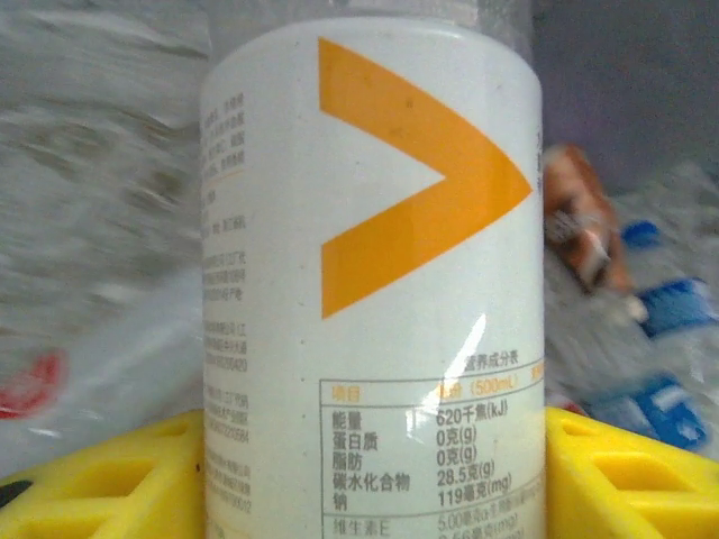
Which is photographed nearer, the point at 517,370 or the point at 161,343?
the point at 517,370

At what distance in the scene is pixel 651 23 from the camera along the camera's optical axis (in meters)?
0.330

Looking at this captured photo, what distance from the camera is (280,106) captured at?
61mm

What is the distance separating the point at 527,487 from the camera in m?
0.068

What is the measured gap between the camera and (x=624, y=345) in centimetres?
39.2

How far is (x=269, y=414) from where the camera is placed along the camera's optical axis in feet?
0.198

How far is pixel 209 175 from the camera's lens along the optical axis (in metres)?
0.071

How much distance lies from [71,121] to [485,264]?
0.352 metres

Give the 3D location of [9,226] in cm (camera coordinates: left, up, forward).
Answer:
(21.8, 2.7, 26.7)

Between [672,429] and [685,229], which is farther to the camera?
[685,229]

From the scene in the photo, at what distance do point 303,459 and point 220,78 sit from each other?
58mm

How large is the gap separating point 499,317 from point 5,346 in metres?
0.282

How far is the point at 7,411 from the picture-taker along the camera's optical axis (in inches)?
7.41

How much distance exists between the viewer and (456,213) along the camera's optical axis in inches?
2.39

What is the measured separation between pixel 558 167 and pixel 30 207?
1.287 ft

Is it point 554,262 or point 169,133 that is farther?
point 554,262

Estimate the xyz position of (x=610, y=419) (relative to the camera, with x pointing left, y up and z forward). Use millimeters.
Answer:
(-174, -106, 309)

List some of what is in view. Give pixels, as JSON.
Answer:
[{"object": "clear bottle", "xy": [370, 280]}]
